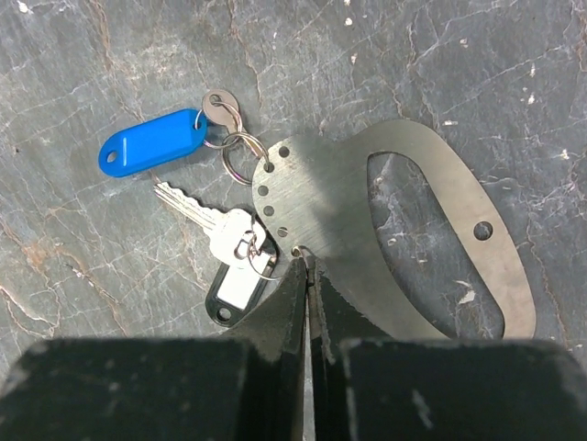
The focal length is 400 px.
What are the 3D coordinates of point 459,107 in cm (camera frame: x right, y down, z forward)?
(6.6, -4.5, 15.4)

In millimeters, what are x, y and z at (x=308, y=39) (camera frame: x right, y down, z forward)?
(6, -71, 155)

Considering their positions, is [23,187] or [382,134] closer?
[382,134]

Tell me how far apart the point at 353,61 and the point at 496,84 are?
0.057 metres

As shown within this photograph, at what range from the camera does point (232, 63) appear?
161mm

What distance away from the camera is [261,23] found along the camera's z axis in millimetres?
156

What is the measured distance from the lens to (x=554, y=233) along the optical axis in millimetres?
160

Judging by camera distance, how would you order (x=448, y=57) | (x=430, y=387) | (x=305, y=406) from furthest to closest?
(x=448, y=57) → (x=305, y=406) → (x=430, y=387)

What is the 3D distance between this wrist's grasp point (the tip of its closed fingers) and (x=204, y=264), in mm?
55

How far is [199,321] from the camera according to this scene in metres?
0.187

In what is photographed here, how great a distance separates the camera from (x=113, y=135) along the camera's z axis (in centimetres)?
16.6

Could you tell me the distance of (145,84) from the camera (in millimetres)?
167

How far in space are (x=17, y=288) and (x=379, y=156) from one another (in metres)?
0.180

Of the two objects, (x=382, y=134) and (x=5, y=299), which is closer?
(x=382, y=134)

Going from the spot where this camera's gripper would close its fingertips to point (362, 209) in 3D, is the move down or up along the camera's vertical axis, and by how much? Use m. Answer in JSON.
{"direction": "up", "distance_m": 0.022}

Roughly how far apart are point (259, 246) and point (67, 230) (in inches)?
3.51

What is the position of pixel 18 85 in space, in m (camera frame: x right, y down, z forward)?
(-0.117, -0.057, 0.173)

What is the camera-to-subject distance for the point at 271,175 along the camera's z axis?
0.551 feet

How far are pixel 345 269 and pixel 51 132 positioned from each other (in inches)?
5.55

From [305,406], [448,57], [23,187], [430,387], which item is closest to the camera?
[430,387]

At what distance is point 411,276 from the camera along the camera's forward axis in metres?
0.171

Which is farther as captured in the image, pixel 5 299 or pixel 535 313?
pixel 5 299

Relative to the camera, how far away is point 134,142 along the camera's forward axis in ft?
0.533

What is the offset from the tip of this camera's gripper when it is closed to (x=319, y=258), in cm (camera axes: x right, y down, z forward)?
(0.6, -0.1, 2.5)

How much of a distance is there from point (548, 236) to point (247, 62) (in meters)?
0.144

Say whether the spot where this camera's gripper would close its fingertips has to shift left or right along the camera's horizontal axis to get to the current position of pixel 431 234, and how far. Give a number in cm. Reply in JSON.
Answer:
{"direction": "right", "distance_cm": 5.3}

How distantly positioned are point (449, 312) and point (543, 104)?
3.69 inches
